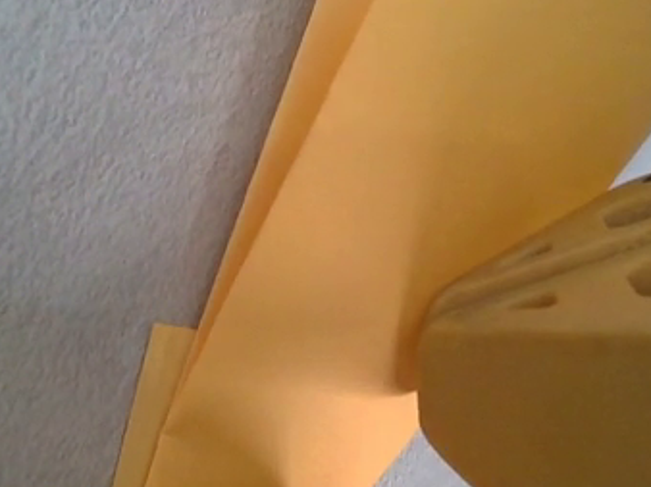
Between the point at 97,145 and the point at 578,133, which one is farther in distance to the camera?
the point at 578,133

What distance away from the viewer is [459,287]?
8.9 cm

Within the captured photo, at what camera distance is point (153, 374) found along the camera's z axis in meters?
0.079

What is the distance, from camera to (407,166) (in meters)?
0.088

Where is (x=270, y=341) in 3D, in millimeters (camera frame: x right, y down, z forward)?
(-6, 11, 85)

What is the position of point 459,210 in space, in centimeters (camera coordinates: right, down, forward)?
(1.6, -0.4, 9.1)

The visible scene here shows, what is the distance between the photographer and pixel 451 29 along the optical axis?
3.38 inches

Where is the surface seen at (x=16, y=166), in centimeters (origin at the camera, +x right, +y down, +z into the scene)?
(-2.8, -0.7, 6.6)

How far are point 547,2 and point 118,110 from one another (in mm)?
50

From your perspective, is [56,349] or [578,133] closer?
[56,349]

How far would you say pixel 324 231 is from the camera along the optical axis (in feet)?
0.281

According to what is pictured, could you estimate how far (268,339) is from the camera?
8.4cm

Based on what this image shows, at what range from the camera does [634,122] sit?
97 mm

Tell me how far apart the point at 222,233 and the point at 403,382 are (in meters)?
0.031

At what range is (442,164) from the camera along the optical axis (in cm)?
8.9

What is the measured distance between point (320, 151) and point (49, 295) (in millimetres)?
33

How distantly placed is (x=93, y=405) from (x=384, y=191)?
40 mm

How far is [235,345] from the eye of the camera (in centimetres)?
8.3

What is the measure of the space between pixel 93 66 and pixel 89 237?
16 mm
